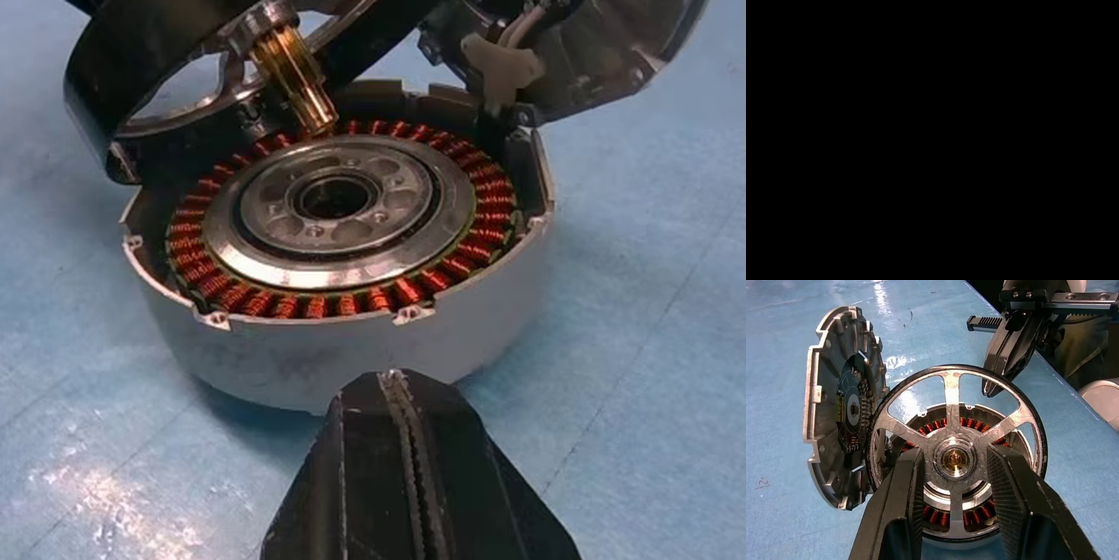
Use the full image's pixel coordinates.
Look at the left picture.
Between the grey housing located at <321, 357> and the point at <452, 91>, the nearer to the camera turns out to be the grey housing located at <321, 357>.
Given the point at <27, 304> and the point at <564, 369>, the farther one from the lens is the point at <27, 304>.
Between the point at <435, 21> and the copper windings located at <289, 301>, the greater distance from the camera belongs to the point at <435, 21>.
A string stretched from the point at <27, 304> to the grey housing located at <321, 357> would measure four inches.
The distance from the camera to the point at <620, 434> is six inches.
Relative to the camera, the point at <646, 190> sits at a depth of eight inches.
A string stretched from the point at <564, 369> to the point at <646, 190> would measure three inches.
